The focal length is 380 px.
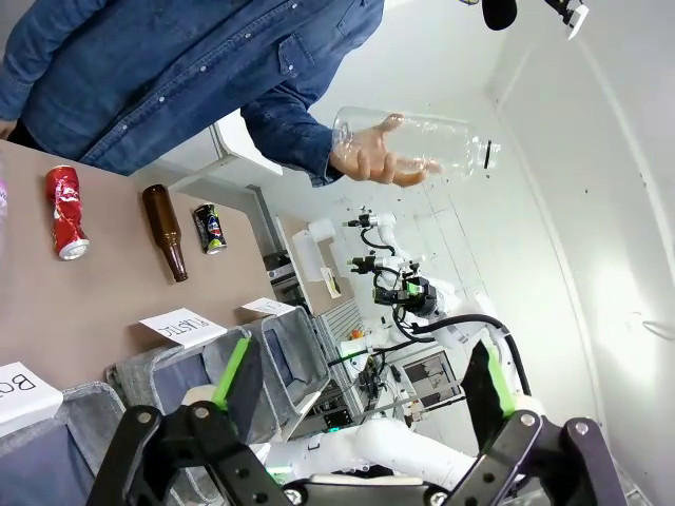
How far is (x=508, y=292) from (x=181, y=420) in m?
2.974

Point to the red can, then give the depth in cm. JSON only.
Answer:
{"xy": [66, 211], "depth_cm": 41.6}

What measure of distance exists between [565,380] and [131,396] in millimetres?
3080

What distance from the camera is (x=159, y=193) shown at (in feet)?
2.157

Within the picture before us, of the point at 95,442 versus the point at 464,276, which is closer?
the point at 95,442

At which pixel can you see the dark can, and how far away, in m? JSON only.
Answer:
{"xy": [208, 229], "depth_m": 0.839}

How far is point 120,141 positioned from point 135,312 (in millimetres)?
283

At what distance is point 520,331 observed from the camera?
2.727 m

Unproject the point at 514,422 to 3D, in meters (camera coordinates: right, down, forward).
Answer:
(0.043, 0.038, 0.086)

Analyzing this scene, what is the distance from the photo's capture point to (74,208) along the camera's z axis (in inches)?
16.72

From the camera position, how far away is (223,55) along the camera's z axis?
1.461 ft

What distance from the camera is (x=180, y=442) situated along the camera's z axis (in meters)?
0.087

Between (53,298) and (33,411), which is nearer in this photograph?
(33,411)

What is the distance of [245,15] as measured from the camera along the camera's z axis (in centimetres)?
40.1

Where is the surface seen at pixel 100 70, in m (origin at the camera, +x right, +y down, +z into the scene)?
(-0.336, -0.279, 0.394)

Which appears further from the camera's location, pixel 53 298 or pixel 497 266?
pixel 497 266

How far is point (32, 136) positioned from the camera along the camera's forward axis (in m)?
0.451

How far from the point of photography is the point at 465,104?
2896 mm

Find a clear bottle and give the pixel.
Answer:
(423, 143)

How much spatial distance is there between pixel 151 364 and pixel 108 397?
0.262 ft
